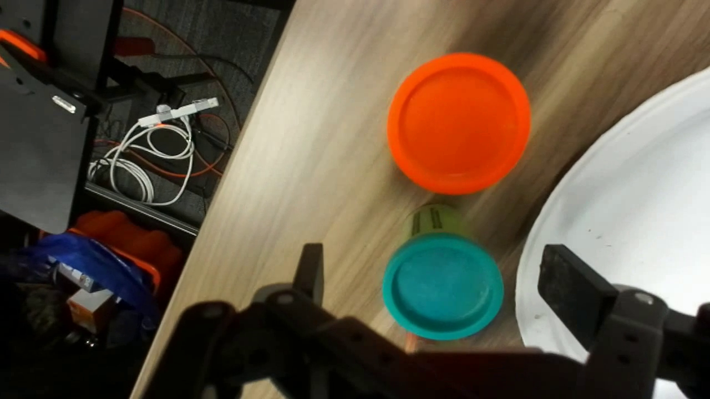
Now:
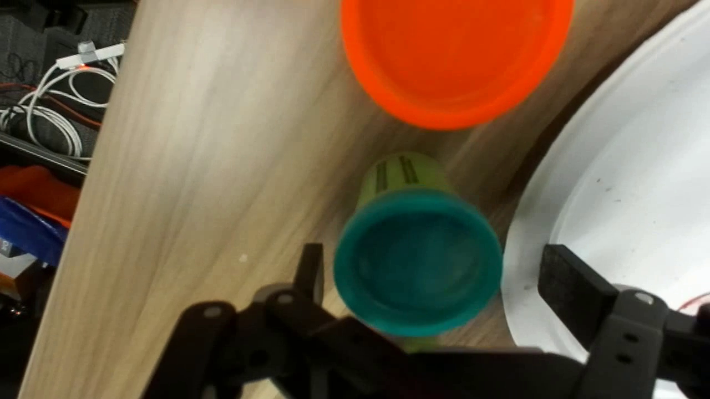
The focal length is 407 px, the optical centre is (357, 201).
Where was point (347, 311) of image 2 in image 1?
[391, 332]
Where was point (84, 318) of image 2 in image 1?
hidden
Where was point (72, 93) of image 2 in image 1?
[149, 147]
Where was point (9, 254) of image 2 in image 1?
[90, 289]
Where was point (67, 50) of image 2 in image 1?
[147, 111]
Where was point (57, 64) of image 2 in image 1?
[139, 123]
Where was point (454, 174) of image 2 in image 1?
[473, 222]
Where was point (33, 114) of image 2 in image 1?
[115, 165]
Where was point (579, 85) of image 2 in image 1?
[565, 156]
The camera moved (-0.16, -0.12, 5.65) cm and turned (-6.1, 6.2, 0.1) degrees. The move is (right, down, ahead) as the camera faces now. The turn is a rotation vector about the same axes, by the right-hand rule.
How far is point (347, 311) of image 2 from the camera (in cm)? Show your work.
Match in image 1: (391, 332)
Lens distortion: small
Corrected for the turn = (391, 332) rotated by (6.1, -6.2, -0.1) degrees = (347, 285)
Parallax in y = 285 − 311 = -26 px
Pixels from centre = 285 − 201 = 84 px
Depth = (focal length × move down − pixels from centre × move ahead) ÷ parallax = (407 × (-0.12) − 84 × 5.65) ÷ (-26) = (-48.84 − 474.6) ÷ (-26) = -523.44 ÷ (-26) = 20.1 cm
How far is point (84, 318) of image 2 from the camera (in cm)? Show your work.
Match in image 1: hidden, so can't triangulate
Estimated depth ≈ 21.2 cm
